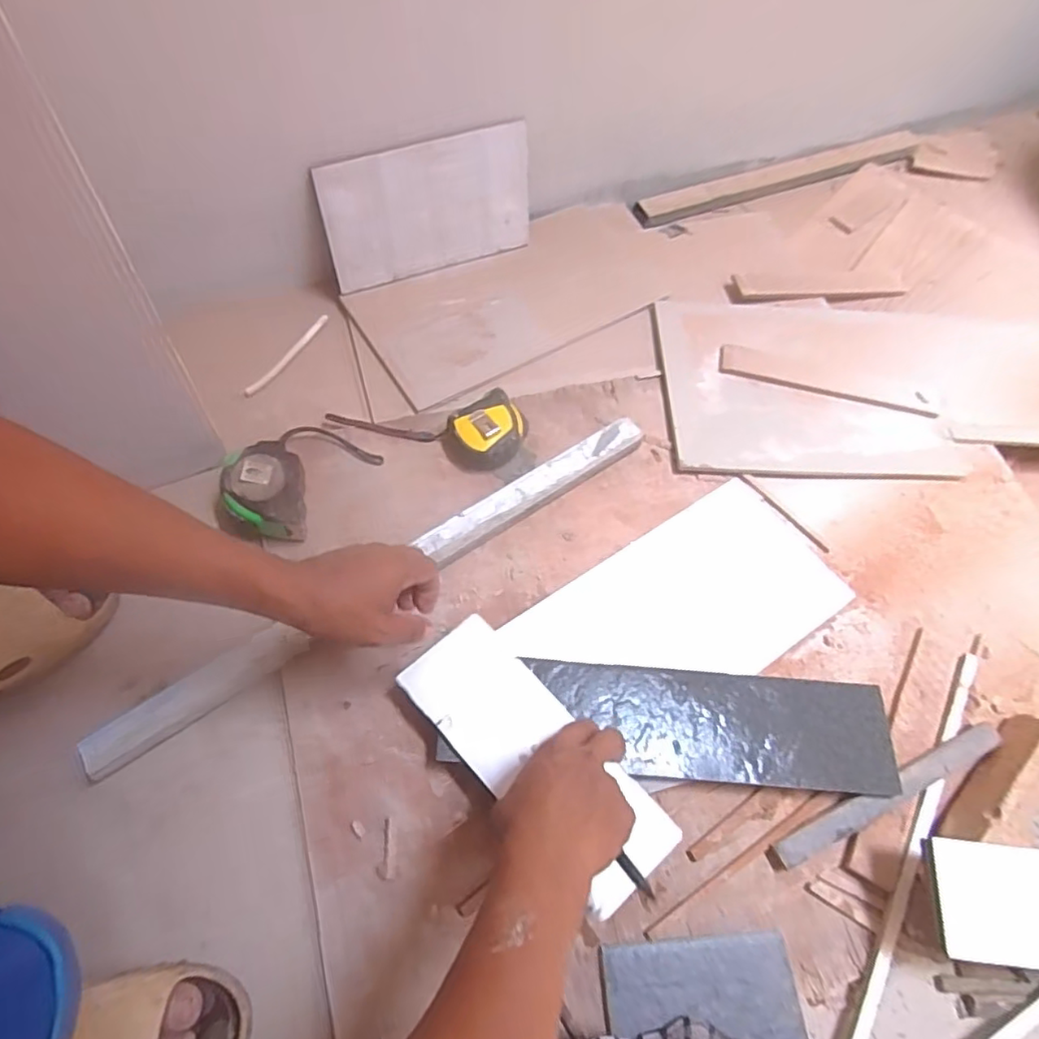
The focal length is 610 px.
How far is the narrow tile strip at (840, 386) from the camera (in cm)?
68.6
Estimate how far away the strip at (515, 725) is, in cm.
50.7
